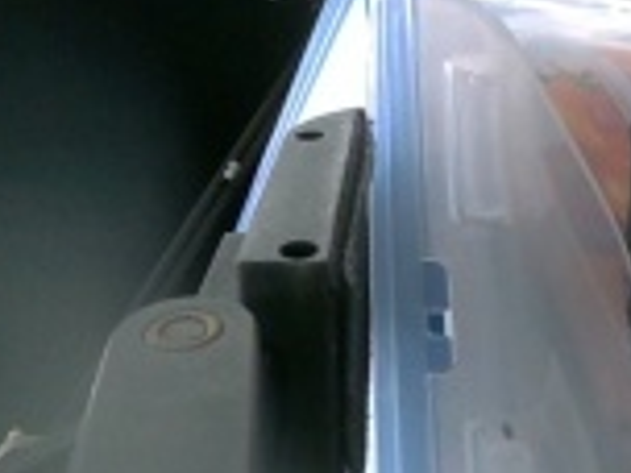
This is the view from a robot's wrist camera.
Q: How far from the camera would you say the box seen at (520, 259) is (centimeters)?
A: 10.6 centimeters
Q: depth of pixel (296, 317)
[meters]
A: 0.083 meters
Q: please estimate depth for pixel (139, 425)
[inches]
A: 2.7 inches
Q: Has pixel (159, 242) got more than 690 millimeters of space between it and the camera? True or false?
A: true
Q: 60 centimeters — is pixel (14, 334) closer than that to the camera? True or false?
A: false
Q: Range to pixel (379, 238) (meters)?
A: 0.100 meters
